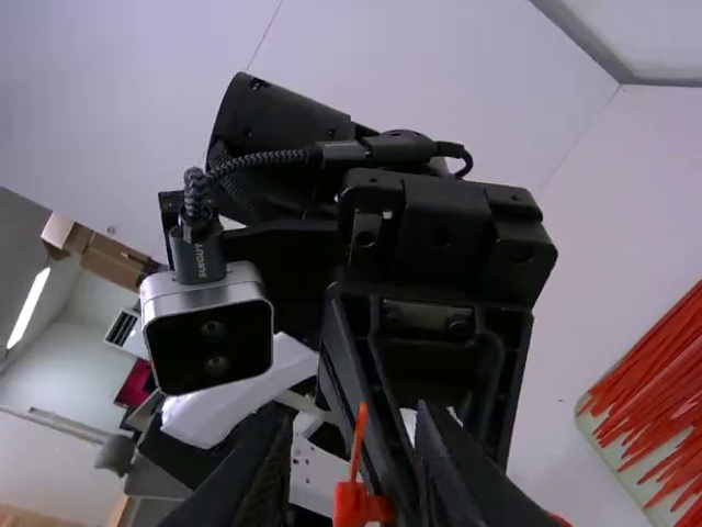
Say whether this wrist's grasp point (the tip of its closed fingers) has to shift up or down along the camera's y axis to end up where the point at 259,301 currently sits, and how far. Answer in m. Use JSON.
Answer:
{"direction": "up", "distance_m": 0.024}

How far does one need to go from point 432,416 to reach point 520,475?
636mm

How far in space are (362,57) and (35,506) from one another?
3.982 meters

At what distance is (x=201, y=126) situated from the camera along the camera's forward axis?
0.763 metres

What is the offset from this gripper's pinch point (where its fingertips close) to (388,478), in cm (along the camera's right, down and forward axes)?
(0.9, 1.9, 1.4)

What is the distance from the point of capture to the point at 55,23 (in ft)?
2.206

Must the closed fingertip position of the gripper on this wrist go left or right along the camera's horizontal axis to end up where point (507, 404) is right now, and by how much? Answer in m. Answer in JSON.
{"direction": "right", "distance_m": 0.044}

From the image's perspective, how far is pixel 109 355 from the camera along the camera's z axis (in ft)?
16.447

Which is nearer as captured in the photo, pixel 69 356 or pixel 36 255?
pixel 36 255

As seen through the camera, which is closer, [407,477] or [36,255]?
[407,477]

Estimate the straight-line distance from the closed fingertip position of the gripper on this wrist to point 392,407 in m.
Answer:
0.024

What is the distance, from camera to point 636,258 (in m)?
0.621

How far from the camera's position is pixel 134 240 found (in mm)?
838

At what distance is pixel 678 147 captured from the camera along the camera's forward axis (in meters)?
0.649

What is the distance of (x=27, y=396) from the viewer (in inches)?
164.46

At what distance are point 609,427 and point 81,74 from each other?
94.9 centimetres

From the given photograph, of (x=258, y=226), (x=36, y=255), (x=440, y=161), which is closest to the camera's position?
(x=258, y=226)

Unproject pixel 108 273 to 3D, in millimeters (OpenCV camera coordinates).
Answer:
(-1492, 32, 2609)

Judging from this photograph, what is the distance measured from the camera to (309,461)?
45.0 cm

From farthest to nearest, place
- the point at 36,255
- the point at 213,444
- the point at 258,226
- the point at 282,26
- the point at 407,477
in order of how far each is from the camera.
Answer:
1. the point at 36,255
2. the point at 282,26
3. the point at 213,444
4. the point at 258,226
5. the point at 407,477

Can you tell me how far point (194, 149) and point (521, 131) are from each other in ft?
2.039

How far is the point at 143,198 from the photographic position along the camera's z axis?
2.640 feet

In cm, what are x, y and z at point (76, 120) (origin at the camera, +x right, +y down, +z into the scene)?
(-47.7, -25.6, 73.5)

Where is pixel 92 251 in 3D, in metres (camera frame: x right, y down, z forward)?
(-1.538, -0.099, 2.528)

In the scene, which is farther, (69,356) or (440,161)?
(69,356)

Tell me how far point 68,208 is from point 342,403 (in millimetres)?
858

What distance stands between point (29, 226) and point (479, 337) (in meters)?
4.440
